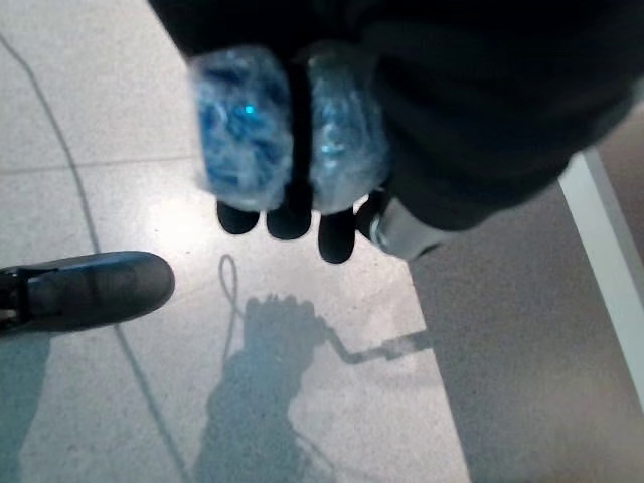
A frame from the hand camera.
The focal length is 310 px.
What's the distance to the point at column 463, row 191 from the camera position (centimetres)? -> ~7.4 cm.
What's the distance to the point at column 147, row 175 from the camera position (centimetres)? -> ~35.4 cm.
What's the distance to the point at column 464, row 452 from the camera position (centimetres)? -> ~39.7 cm.
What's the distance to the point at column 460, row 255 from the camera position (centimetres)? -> ~46.3 cm.
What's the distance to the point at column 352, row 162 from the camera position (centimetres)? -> ~8.5 cm.
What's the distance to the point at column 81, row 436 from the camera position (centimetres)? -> ~28.0 cm.
